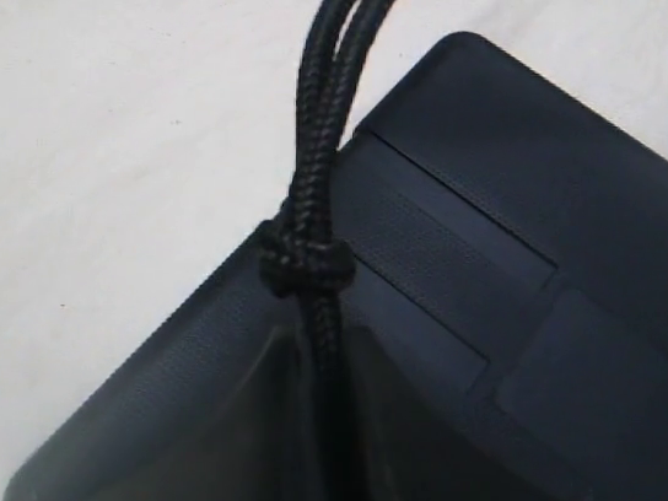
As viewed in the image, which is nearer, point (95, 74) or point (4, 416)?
point (4, 416)

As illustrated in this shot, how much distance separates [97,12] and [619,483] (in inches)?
11.36

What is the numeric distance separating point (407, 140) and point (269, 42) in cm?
12.7

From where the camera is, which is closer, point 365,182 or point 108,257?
point 365,182

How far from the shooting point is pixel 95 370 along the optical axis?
0.225 m

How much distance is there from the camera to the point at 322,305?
129 mm

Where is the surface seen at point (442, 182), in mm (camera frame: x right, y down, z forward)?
(34, -21, 189)

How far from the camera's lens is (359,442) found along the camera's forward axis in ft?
0.250

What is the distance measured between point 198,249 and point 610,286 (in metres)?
0.152

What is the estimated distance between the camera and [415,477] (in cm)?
6.6

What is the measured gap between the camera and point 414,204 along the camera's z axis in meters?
0.185

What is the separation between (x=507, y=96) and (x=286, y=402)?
0.154 meters

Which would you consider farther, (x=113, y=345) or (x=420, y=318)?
(x=113, y=345)

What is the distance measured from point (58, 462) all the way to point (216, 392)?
4.1cm

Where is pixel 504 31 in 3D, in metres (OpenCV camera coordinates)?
(0.083, -0.107, 0.295)

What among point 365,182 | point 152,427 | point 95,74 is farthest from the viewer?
point 95,74

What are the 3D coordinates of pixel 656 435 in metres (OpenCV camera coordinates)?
(0.086, 0.049, 0.164)

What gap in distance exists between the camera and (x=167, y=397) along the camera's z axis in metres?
0.158

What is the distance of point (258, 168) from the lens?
0.262m

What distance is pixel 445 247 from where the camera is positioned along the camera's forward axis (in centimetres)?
18.0

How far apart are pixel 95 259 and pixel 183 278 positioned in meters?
0.036

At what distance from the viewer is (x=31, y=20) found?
28.8 centimetres

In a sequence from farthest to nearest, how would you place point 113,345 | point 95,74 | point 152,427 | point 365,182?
point 95,74, point 113,345, point 365,182, point 152,427
